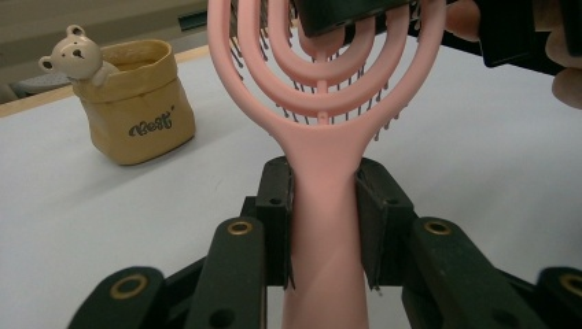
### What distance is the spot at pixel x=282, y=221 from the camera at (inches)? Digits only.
2.7

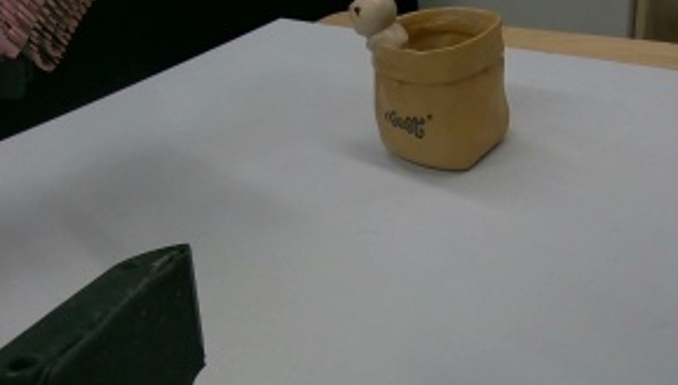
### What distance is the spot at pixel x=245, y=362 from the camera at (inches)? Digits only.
8.9

